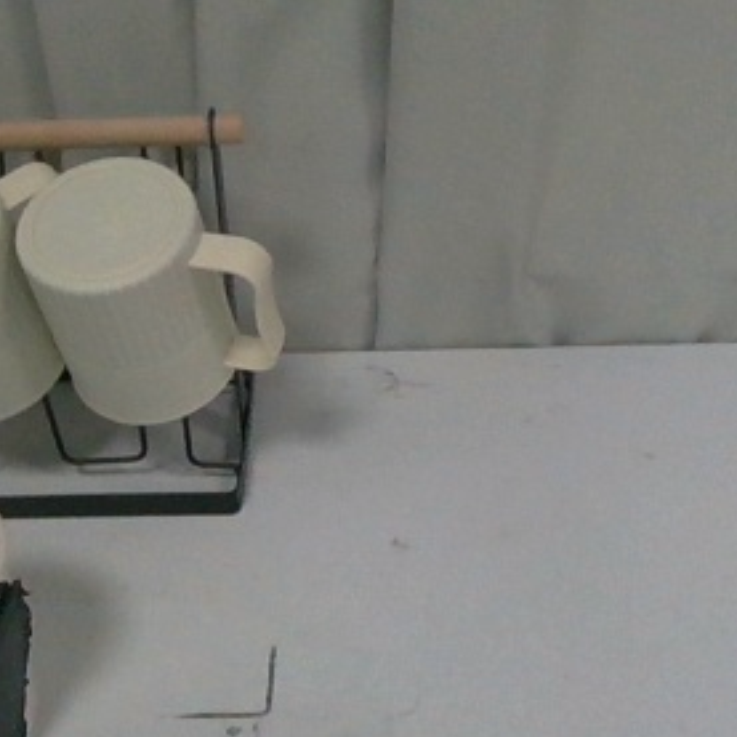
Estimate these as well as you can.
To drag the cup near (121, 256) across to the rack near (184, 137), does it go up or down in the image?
Up.
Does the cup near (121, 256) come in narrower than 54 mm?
No.
